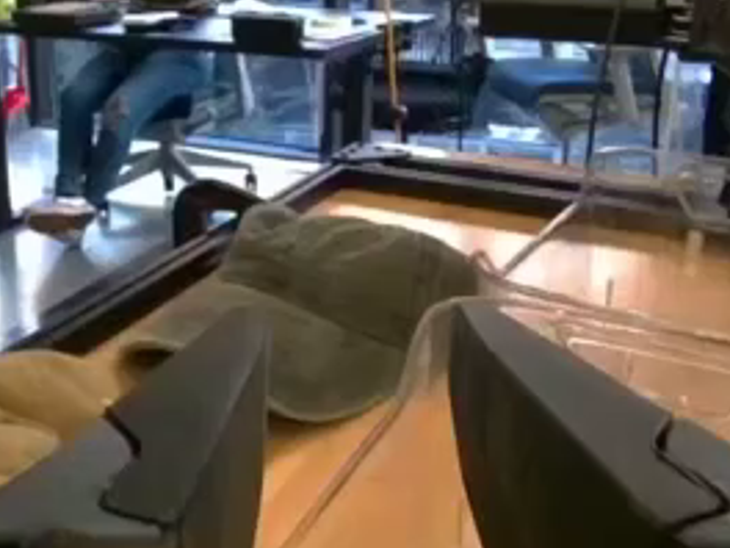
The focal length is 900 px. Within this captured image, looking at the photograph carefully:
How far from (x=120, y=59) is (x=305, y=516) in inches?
111.49

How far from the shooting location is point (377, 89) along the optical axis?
98.56 inches

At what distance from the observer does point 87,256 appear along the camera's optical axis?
9.590 ft

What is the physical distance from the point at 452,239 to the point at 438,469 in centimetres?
31.4

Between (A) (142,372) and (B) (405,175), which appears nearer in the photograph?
(A) (142,372)

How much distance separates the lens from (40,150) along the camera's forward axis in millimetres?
3664

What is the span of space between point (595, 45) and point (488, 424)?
3.860ft

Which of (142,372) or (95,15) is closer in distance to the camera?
(142,372)

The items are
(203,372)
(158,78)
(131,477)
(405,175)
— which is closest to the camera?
(131,477)

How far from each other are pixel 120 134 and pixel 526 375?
3.127 metres

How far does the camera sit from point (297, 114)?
11.831 ft

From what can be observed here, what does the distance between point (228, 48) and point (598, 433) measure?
209.8 centimetres

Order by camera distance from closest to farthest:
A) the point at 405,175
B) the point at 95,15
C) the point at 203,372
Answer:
1. the point at 203,372
2. the point at 405,175
3. the point at 95,15

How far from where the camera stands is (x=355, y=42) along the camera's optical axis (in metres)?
2.211

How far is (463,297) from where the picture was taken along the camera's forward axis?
529 millimetres

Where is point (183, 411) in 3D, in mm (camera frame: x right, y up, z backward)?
(-15, -11, -75)

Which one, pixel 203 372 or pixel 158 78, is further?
pixel 158 78

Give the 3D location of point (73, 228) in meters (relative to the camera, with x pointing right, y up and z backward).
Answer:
(-1.014, 0.156, -3.028)

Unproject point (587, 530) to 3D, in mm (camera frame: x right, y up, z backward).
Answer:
(17, -20, -74)

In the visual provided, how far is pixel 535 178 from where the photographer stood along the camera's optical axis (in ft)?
2.798

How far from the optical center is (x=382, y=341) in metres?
0.508

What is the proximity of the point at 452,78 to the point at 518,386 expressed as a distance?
282.3 centimetres

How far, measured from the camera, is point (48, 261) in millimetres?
2880
